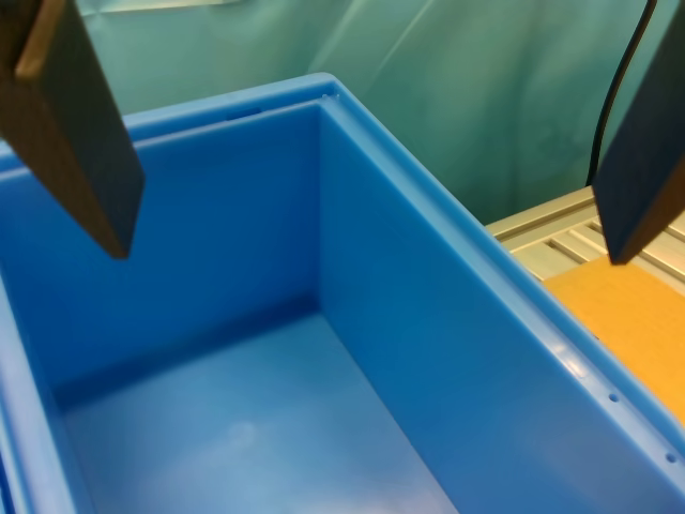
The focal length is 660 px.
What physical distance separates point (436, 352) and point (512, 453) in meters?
0.045

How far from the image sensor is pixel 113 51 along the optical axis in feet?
1.273

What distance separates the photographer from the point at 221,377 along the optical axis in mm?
315

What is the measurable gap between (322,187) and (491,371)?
0.387 feet

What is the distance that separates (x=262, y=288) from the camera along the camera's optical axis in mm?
331

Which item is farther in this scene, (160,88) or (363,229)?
(160,88)

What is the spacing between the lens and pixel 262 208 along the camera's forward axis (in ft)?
0.961

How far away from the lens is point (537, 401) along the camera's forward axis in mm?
204

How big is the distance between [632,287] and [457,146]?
0.206 m

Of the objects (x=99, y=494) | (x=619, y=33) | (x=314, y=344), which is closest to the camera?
(x=99, y=494)

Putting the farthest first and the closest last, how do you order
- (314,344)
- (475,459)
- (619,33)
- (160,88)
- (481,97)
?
1. (619,33)
2. (481,97)
3. (160,88)
4. (314,344)
5. (475,459)

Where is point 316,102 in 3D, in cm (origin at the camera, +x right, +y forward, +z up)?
(-1.2, 27.1, 6.3)

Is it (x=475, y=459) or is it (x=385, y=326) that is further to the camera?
(x=385, y=326)

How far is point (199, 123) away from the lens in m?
0.250

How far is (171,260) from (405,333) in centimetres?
10.5

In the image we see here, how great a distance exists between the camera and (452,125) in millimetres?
551

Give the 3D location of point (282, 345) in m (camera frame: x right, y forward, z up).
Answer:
(-0.032, 0.331, -0.045)

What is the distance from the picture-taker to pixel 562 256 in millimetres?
448

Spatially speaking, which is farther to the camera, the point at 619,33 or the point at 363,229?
the point at 619,33

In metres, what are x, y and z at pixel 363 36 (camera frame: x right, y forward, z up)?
(0.013, 0.466, 0.154)

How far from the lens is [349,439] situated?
0.296 metres

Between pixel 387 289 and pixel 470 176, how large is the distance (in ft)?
1.135

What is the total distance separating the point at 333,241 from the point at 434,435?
9.6cm
